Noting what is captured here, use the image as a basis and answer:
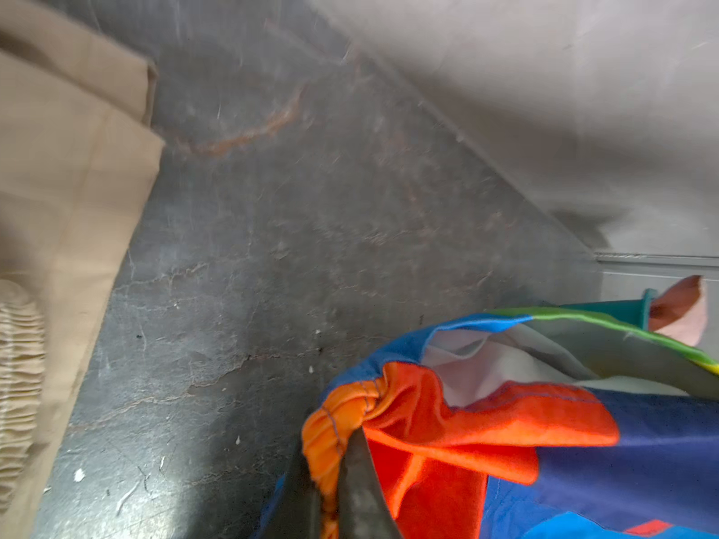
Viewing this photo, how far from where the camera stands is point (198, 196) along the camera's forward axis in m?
0.15

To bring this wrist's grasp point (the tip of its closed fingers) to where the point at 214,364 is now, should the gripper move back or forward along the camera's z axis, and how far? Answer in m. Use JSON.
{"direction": "forward", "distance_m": 0.066}

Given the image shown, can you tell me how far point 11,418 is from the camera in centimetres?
10.6

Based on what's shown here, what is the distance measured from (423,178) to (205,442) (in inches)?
9.54

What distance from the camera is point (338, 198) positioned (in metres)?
0.21

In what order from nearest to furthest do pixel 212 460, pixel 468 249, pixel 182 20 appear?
pixel 182 20 < pixel 212 460 < pixel 468 249

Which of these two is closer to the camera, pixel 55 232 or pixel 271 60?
pixel 55 232

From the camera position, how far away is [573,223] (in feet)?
1.74

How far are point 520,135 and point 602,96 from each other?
70 mm

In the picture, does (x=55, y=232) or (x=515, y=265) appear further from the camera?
(x=515, y=265)

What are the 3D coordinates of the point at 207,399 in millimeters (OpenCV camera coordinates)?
(-84, 67, 161)

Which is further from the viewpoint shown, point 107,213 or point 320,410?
point 107,213

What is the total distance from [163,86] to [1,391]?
0.443 ft

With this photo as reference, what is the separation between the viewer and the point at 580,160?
35.8cm

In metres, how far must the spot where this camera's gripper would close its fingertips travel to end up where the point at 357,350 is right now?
0.14

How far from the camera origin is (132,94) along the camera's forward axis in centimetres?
12.5

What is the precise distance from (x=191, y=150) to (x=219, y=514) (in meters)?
0.19

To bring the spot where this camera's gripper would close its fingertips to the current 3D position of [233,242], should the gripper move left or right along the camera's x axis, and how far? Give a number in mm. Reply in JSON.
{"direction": "left", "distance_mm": 61}

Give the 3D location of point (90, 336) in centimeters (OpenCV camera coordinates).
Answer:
(-11.9, 2.8, 12.4)

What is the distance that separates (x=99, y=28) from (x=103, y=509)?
202 mm

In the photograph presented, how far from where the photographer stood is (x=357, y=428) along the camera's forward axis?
0.08 metres

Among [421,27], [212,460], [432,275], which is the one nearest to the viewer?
[212,460]

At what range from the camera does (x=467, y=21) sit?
0.713 feet

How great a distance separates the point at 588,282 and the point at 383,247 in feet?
1.85

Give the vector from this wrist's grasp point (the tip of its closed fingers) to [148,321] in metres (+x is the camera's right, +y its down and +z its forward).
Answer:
(-0.093, -0.024, 0.043)

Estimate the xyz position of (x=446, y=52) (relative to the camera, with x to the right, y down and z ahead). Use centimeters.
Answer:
(6.8, -16.2, 24.2)

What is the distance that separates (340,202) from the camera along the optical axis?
0.21m
